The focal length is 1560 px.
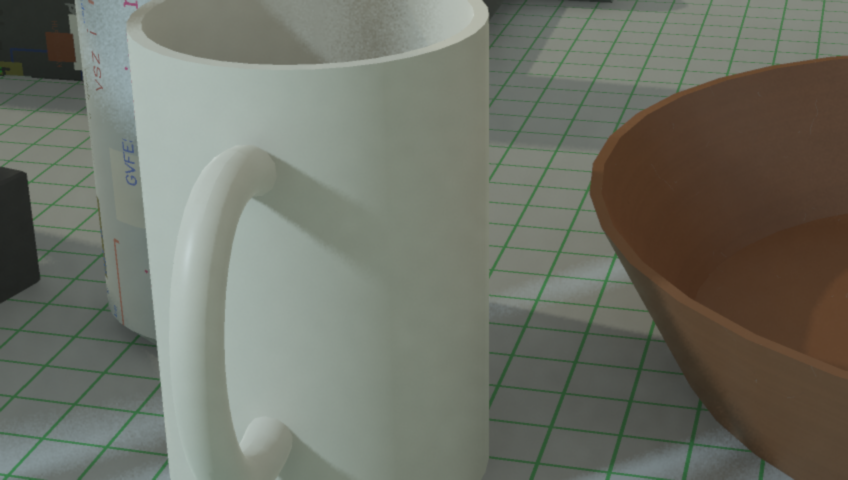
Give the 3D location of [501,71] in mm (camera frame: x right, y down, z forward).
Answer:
(31, -67, 624)

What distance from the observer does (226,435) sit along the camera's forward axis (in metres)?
0.282

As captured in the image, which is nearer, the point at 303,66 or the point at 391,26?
the point at 303,66

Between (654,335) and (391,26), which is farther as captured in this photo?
(654,335)

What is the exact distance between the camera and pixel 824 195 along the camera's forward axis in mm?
475

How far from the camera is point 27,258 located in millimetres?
444

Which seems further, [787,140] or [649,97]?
[649,97]

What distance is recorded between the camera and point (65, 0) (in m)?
0.608

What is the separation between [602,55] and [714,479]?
319 millimetres

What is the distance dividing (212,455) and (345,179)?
5.7 cm

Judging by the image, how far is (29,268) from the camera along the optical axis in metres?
0.445

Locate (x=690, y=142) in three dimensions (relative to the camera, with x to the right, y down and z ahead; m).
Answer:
(0.077, -0.028, 0.450)

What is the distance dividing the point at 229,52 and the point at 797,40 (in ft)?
1.201

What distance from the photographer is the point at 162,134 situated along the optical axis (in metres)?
0.305

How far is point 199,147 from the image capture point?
0.299 meters

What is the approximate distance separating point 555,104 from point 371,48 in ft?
0.779

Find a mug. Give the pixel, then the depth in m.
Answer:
[317,234], 0.300 m

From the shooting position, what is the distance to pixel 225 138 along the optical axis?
0.969 ft
